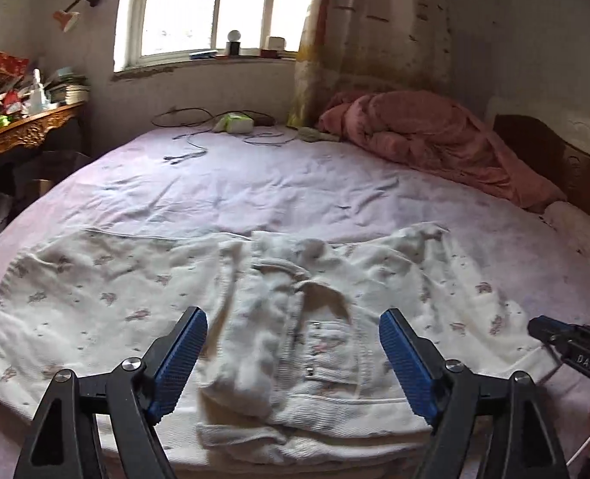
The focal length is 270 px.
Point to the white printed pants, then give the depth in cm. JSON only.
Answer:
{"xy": [120, 297], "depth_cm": 23.1}

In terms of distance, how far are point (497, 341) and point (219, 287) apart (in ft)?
0.93

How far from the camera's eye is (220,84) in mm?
1050

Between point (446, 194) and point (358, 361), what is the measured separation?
63.9 centimetres

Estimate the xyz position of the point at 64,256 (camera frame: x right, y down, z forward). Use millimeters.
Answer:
(-269, 19, 223)

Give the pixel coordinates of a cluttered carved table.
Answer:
(4, 133)

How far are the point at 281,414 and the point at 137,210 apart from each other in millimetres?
415

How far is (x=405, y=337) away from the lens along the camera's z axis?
0.282 feet

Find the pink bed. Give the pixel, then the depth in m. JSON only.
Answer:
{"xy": [292, 185], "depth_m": 0.574}

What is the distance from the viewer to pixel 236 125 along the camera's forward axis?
95.5 cm

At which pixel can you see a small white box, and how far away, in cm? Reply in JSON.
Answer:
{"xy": [234, 123], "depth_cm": 95.1}

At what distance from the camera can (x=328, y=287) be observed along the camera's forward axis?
235 mm

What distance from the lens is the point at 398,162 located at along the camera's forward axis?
0.86 meters

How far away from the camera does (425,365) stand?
7.0cm

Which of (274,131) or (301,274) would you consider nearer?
(301,274)

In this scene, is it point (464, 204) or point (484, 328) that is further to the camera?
point (464, 204)

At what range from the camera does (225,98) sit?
108.6 centimetres

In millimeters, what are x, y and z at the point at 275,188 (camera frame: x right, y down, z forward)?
(-40, -106, 549)

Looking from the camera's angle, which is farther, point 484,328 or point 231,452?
point 484,328

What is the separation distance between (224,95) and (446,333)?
1.24 m

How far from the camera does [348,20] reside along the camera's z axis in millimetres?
866
